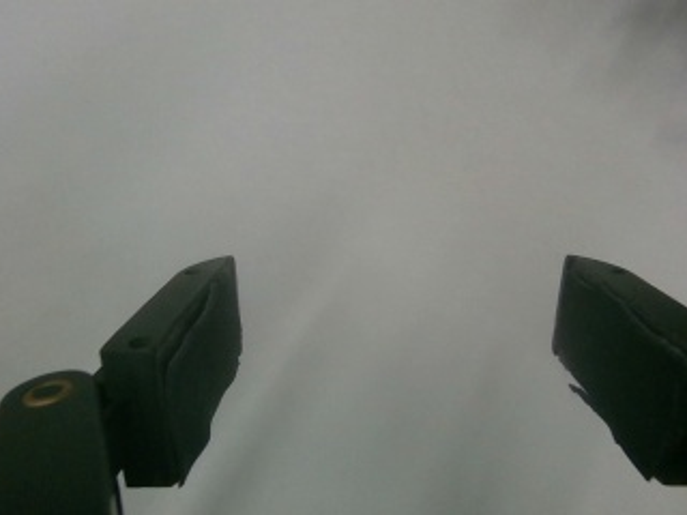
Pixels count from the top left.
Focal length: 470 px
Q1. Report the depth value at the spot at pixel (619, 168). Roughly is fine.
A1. 24 centimetres

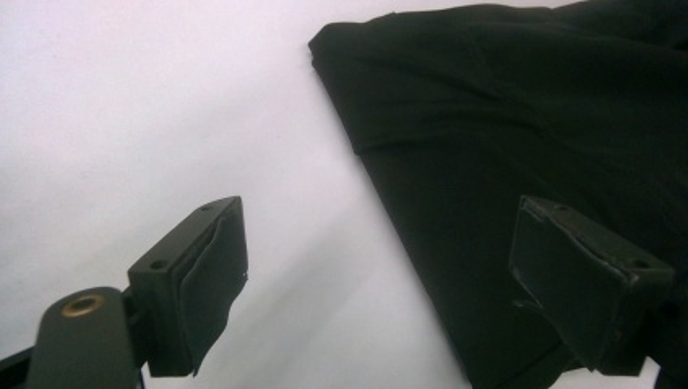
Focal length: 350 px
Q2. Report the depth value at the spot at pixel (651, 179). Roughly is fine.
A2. 18 centimetres

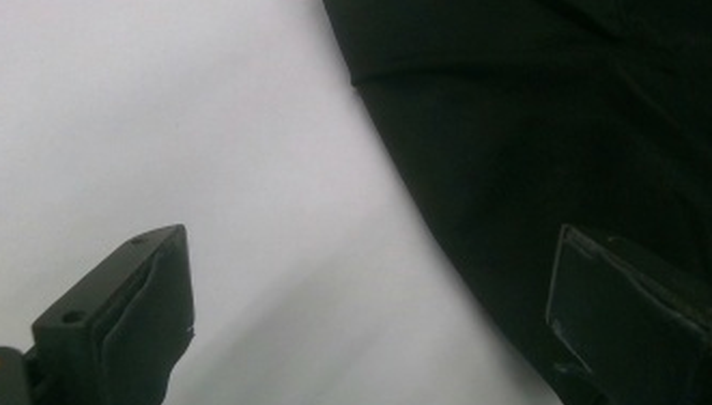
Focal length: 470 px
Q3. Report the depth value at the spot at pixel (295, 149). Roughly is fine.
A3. 17 centimetres

